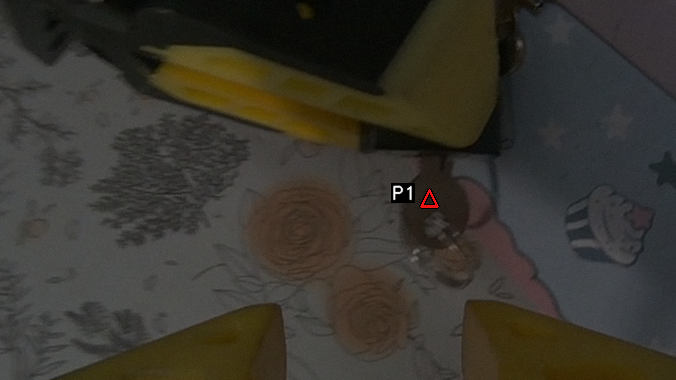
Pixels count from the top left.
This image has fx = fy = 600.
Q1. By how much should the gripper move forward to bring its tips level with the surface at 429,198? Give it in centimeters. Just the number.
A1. 4.6

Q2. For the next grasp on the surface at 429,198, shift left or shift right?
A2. right

